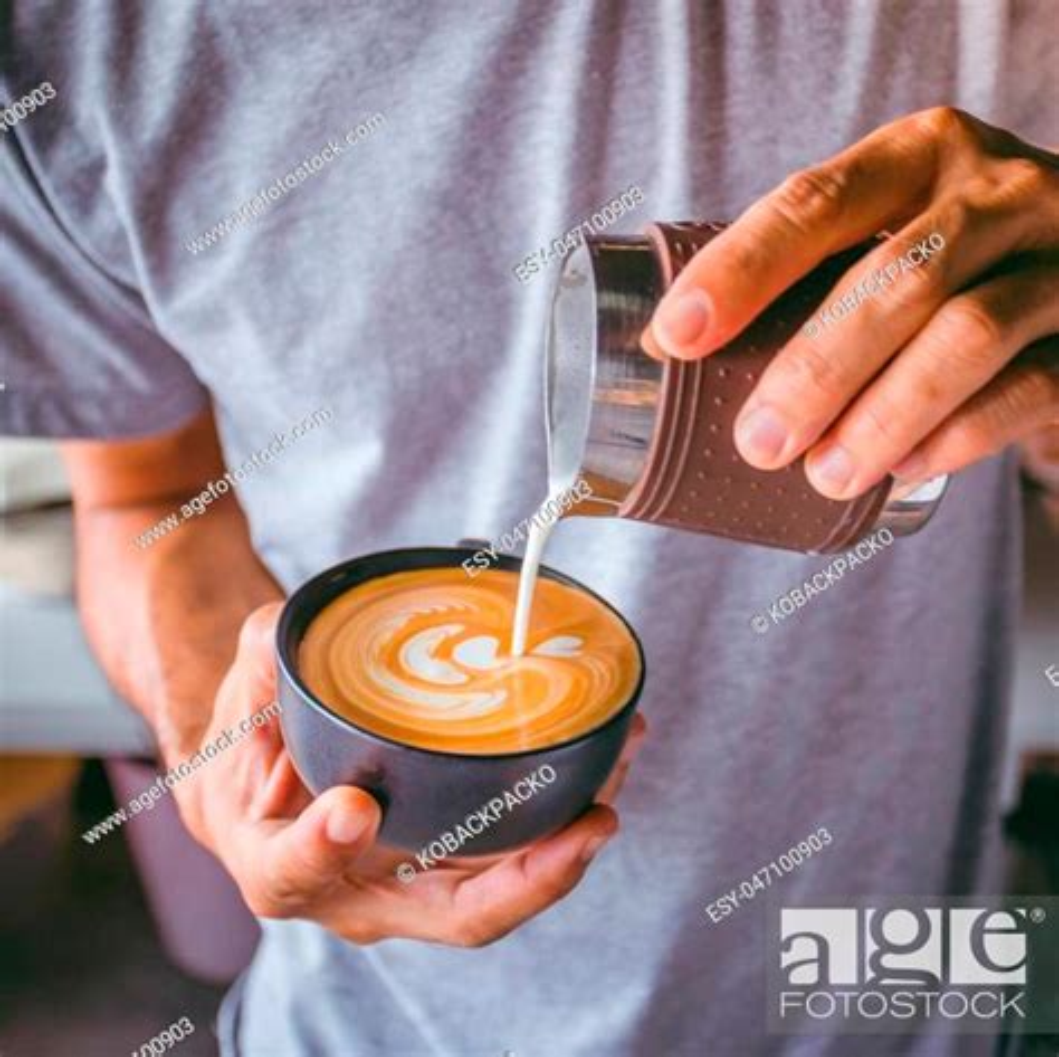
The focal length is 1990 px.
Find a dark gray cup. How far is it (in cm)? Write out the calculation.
Location: (430, 772)
Edge pixels: (278, 651), (582, 812)
Apparent size = √((582 − 278)² + (812 − 651)²) = 344 px
True size ≈ 10.0 cm
Distance = focal length × true size ÷ apparent size = 1990 × 10.0 ÷ 344 = 57.8 cm
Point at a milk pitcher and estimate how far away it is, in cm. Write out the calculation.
Location: (689, 407)
Edge pixels: (555, 291), (850, 546)
Apparent size = √((850 − 555)² + (546 − 291)²) = 390 px
True size ≈ 11.0 cm
Distance = focal length × true size ÷ apparent size = 1990 × 11.0 ÷ 390 = 56.1 cm
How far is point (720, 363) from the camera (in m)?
0.543
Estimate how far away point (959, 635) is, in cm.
73.7
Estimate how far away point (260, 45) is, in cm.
69.1
